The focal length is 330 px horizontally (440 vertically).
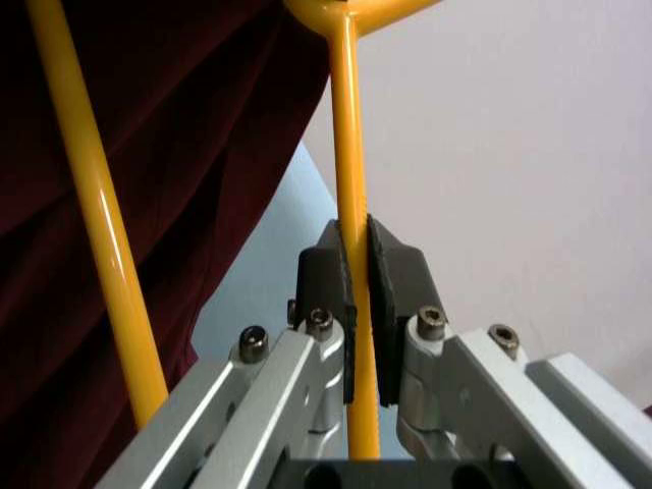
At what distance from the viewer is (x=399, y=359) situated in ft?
0.301

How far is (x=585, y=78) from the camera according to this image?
479 millimetres

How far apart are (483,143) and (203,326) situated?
1.575 ft

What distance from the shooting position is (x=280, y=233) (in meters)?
0.465

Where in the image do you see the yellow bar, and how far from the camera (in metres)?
(348, 163), 0.126 metres

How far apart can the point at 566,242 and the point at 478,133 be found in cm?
19.0

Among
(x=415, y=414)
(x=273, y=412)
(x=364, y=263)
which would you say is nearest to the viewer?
(x=273, y=412)

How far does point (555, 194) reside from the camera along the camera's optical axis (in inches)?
20.13

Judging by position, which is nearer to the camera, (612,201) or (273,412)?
(273,412)

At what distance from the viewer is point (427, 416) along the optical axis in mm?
87

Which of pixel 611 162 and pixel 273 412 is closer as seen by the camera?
pixel 273 412

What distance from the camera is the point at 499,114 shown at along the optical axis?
1.685ft

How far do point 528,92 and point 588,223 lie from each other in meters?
0.180

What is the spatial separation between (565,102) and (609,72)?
0.059 meters

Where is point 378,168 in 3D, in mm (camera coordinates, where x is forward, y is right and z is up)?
(556, 93, 98)

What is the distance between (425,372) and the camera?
0.083 m

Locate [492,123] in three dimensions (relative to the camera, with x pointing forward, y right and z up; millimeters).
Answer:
(517, 267, 145)

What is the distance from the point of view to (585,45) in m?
0.472
